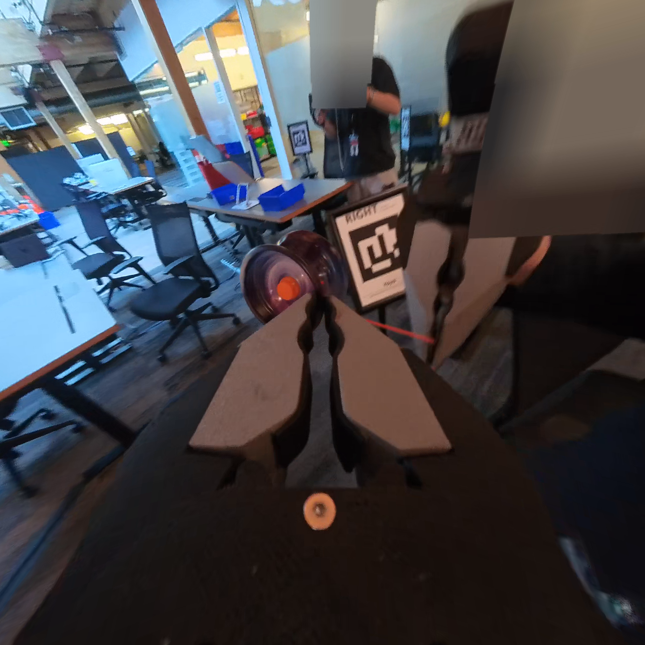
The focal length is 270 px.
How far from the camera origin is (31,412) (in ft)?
6.758

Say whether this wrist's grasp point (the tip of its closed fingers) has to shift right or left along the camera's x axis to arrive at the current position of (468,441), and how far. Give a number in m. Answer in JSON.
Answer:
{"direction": "right", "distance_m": 0.036}

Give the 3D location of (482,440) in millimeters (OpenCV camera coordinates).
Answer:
(39, 29, 66)

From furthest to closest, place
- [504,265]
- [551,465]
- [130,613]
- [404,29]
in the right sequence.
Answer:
1. [404,29]
2. [551,465]
3. [504,265]
4. [130,613]

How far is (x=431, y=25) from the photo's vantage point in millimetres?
2422

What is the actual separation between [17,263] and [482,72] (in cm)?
371.8

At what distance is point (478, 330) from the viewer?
1719mm

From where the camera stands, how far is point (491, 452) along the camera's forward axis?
6.4 centimetres

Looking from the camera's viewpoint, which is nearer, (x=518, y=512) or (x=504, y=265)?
(x=518, y=512)

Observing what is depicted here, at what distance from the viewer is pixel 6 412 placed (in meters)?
1.455

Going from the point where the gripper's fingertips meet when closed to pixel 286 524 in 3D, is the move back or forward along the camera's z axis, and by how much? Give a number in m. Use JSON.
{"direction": "back", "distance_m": 0.104}

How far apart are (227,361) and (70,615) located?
0.194 feet

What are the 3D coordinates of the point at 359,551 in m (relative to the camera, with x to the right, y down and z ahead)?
(0.006, 0.038, 0.045)

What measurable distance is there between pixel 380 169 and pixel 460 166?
204.5 cm

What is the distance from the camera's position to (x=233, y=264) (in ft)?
10.375

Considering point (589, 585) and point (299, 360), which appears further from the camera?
point (589, 585)

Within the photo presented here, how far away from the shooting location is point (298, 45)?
10.897 ft

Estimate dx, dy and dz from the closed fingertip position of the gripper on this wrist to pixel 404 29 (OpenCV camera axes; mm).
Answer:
(775, -2745, 2399)

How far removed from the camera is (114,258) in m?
2.881

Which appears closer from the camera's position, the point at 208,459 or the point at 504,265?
the point at 208,459

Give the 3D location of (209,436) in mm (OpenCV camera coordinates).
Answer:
(-28, 28, 67)

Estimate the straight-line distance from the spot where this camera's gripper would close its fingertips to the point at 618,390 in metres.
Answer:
1.174

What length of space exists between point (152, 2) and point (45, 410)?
4015 mm

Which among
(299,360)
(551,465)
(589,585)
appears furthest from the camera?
(551,465)

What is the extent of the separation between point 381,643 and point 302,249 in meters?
0.138

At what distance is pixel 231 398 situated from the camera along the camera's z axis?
0.076 metres

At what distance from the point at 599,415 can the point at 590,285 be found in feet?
2.776
